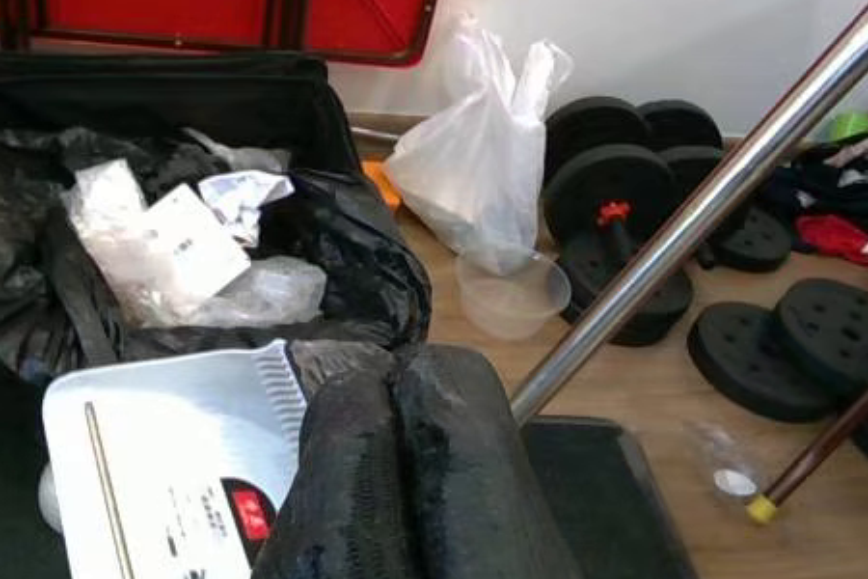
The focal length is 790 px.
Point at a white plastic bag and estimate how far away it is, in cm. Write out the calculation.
Location: (465, 168)
Edge pixels: (442, 240), (540, 41)
Span in pixels = sqrt((540 - 442)^2 + (240 - 41)^2) = 222 px
Physical span: about 34.8 cm
Distance = focal length * physical span / span in pixels = 790 * 34.8 / 222 = 123.8 cm
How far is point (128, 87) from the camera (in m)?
0.948
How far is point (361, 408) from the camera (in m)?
0.086
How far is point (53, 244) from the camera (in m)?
0.812
